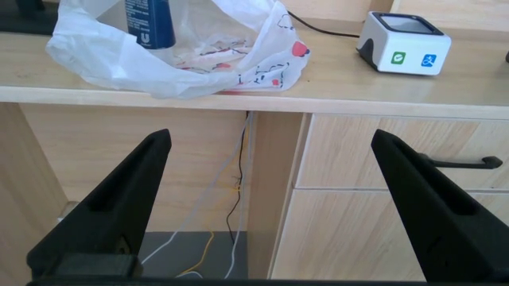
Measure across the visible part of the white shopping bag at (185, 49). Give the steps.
True span: about 29.3 cm
Opposite edges: (46, 49), (308, 49)
Span in the image = 308 - 46 = 262 px
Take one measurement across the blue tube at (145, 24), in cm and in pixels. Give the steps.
True span: about 5.5 cm
Opposite edges: (127, 24), (172, 24)
Span in the image = 172 - 127 = 45 px
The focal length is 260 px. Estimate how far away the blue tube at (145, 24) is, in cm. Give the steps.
Depth = focal length * true span / span in the image = 260 * 5.5 / 45 = 31.8 cm
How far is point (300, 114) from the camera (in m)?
0.348
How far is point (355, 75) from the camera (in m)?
0.379
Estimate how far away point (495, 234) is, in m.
0.072
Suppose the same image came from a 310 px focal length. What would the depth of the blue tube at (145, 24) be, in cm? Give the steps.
Depth = focal length * true span / span in the image = 310 * 5.5 / 45 = 37.9 cm
